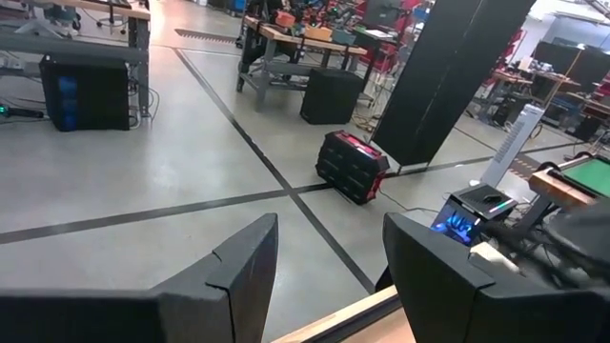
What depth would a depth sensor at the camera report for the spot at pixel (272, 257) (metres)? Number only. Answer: 0.09
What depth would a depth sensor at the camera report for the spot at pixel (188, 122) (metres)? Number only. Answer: 2.87
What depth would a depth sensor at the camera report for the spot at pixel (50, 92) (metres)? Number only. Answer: 2.19
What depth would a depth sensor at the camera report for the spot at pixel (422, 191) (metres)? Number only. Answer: 2.84
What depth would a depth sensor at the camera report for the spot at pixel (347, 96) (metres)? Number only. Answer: 3.56
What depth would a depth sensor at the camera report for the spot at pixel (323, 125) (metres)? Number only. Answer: 3.64
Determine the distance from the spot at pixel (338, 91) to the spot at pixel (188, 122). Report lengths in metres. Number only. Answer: 1.64
